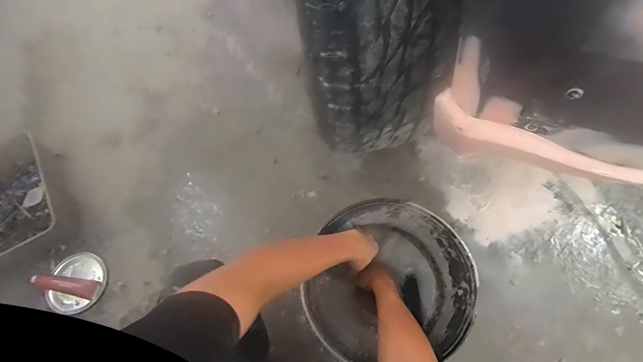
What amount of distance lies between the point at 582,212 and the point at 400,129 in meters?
0.71

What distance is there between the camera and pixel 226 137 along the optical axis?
3.445 ft

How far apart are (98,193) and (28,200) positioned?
0.16 m

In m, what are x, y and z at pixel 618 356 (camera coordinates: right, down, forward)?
(0.748, 0.442, 0.793)

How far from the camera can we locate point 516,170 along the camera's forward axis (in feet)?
3.24

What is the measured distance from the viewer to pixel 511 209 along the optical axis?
37.33 inches

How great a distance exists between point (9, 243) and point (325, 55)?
3.074 feet

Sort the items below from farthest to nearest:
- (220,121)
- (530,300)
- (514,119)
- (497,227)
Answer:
(220,121) → (497,227) → (530,300) → (514,119)

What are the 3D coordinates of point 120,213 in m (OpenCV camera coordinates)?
(-0.584, 0.093, 0.912)

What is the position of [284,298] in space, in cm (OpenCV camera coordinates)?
(-9.7, 31.0, 83.0)

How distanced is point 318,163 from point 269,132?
20.2cm

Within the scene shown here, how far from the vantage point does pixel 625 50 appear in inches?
9.38

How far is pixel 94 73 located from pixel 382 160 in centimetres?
102.4

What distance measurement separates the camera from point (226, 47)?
127.5cm

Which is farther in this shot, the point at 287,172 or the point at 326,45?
the point at 287,172

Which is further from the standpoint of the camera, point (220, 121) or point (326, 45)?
point (220, 121)

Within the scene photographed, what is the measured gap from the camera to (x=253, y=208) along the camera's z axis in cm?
94.1

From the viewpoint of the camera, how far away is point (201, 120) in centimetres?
108.4

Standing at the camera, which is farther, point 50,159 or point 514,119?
point 50,159

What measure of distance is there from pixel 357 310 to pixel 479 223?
497mm

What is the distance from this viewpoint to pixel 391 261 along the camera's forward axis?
2.459ft

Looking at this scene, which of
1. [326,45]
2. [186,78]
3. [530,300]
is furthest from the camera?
[186,78]

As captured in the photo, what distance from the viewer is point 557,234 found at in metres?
0.91
